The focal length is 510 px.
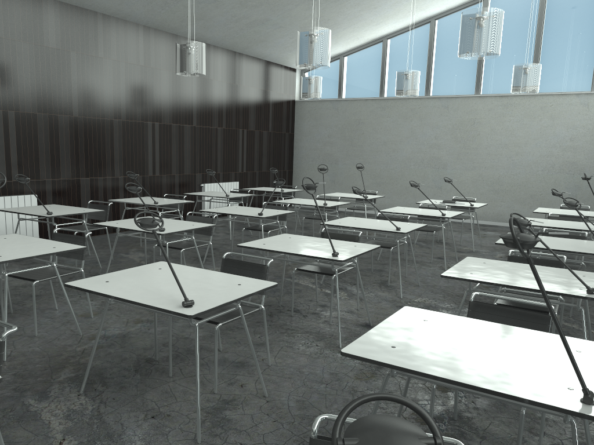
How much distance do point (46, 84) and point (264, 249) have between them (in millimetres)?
4829

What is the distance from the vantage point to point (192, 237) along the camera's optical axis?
4822 mm

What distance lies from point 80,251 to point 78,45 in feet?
14.5

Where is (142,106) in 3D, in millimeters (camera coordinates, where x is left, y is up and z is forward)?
(2492, 1866, 8294)

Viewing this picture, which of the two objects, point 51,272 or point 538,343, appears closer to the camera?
point 538,343

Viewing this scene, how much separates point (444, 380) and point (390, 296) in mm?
3285

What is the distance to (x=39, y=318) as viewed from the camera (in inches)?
161

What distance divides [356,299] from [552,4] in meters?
7.92

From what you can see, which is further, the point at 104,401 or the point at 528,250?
the point at 104,401

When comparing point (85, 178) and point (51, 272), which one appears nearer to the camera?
point (51, 272)

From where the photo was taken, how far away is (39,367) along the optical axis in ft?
10.5

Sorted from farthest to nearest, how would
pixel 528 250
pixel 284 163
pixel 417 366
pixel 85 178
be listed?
1. pixel 284 163
2. pixel 85 178
3. pixel 417 366
4. pixel 528 250

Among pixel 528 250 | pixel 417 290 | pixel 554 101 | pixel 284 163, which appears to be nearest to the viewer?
pixel 528 250

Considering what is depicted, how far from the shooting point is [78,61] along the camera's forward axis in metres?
7.24

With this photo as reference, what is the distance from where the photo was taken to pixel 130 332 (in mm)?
3827

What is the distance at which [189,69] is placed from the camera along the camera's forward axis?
6.10 m

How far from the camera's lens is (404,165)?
11.0 metres

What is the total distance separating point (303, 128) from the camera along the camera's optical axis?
12.2 meters

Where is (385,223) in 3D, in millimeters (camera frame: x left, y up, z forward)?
(-916, -9, 5324)

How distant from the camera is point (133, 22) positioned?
316 inches

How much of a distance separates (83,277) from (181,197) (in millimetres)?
5371

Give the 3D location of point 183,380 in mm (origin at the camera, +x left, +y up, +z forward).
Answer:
(683, -951, 3084)

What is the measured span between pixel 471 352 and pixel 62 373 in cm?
244
